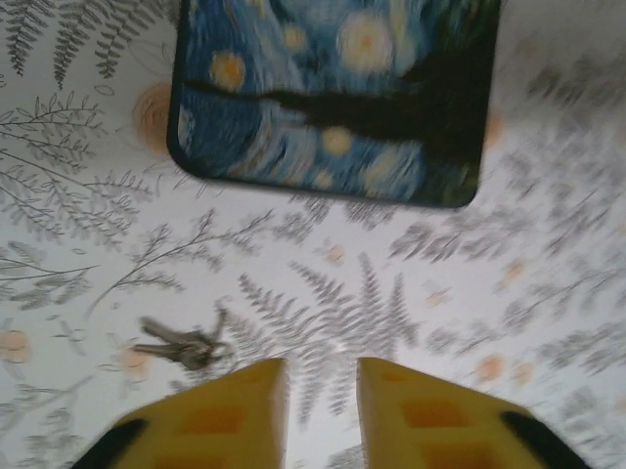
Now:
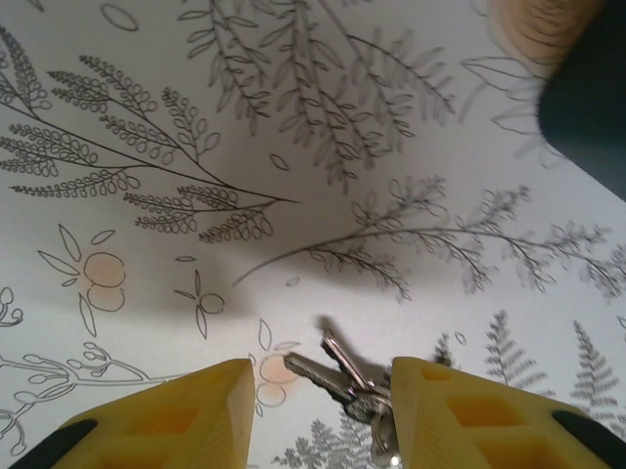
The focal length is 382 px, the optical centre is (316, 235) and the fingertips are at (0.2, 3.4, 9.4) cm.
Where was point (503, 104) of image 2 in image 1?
[175, 180]
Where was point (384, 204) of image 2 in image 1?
[142, 248]
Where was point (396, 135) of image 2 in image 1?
[130, 215]
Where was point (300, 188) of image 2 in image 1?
[95, 258]
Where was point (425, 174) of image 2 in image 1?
[155, 225]
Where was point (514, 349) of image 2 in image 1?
[265, 291]
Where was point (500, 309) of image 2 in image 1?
[239, 274]
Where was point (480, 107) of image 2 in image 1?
[164, 186]
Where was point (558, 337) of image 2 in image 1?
[286, 275]
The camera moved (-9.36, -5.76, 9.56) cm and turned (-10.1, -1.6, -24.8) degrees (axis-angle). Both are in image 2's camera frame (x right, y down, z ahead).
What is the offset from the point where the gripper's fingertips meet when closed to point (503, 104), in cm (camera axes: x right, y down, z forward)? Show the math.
Same point in image 1: (175, 180)
Lens distortion: small
Without the rotation = (175, 180) rotated by (10.1, 1.6, 24.8) degrees = (232, 56)
Parallax in x = 232 - 503 = -271 px
Pixels from centre = 232 - 316 = -84 px
Depth = (focal length · move right - pixels from centre · move ahead) / parallax = (382 · (-9.36) - (-84) · 9.56) / (-271) = (-3575.52 - (-803.04)) / (-271) = -2772.48 / (-271) = 10.2 cm
Right of the camera = (x - centre x) · depth / focal length = (503 - 316) · 10.2 / 382 = 5.0 cm
Down from the camera = (y - centre y) · depth / focal length = (104 - 235) · 10.2 / 382 = -3.5 cm
Offset = (right, down, depth) - fingertips = (5.0, -3.5, 10.2) - (0.2, 3.4, 9.4) = (4.8, -6.9, 0.8) cm
Between the fingers? no
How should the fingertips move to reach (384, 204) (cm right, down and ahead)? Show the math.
Same point in image 1: (142, 248)
Lens distortion: small
Without the rotation = (142, 248) rotated by (10.1, 1.6, 24.8) degrees = (175, 109)
Parallax in x = 175 - 384 = -209 px
Pixels from centre = 175 - 316 = -141 px
Depth = (focal length · move right - pixels from centre · move ahead) / parallax = (382 · (-9.36) - (-141) · 9.56) / (-209) = (-3575.52 - (-1347.96)) / (-209) = -2227.56 / (-209) = 10.7 cm
Right of the camera = (x - centre x) · depth / focal length = (384 - 316) · 10.7 / 382 = 1.9 cm
Down from the camera = (y - centre y) · depth / focal length = (204 - 235) · 10.7 / 382 = -0.9 cm
Offset = (right, down, depth) - fingertips = (1.9, -0.9, 10.7) - (0.2, 3.4, 9.4) = (1.7, -4.3, 1.3) cm
Between the fingers? no
